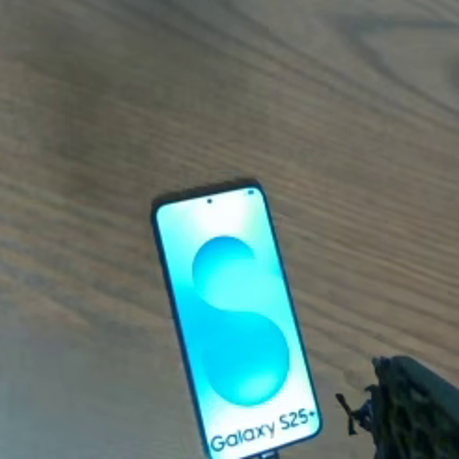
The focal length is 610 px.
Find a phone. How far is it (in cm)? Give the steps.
Location: (250, 381)
Edges: (205, 187), (266, 451)
Size in pixels = √((266 - 205)² + (451 - 187)²) = 271 px
Physical size ≈ 16.0 cm
Distance = focal length · physical size / size in pixels = 610 · 16.0 / 271 = 36.0 cm
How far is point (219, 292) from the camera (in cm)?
36.6
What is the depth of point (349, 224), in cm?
40.7
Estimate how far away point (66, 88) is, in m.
0.38
